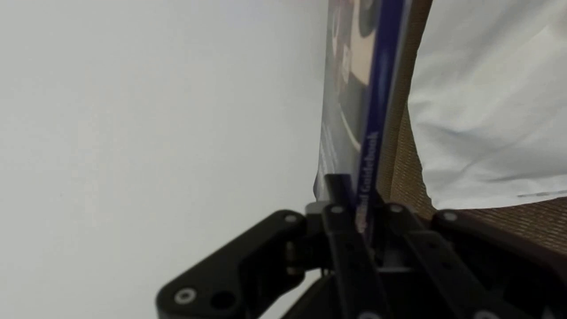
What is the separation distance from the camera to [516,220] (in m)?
0.284

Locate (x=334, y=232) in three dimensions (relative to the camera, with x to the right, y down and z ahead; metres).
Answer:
(0.016, 0.023, 0.104)

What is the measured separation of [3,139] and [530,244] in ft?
1.336

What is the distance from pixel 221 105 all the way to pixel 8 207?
0.243 metres

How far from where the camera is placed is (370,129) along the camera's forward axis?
11.3 centimetres

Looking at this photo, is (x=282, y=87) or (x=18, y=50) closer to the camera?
(x=18, y=50)

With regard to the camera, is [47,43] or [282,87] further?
[282,87]

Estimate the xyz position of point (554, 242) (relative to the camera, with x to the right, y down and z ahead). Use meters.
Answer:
(0.225, 0.068, 0.272)

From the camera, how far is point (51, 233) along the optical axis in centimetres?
36.0

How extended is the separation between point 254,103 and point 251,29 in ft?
0.260

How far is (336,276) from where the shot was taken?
0.083m

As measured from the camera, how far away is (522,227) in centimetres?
28.2

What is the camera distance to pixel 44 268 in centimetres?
37.2

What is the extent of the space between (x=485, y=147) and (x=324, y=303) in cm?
26.2

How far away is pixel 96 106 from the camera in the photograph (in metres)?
0.324

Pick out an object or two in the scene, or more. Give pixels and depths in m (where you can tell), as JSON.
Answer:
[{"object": "book", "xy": [376, 102], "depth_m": 0.107}, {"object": "brown backrest", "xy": [407, 173]}]

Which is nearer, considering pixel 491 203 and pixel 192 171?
pixel 491 203

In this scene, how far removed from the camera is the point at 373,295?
0.244 feet
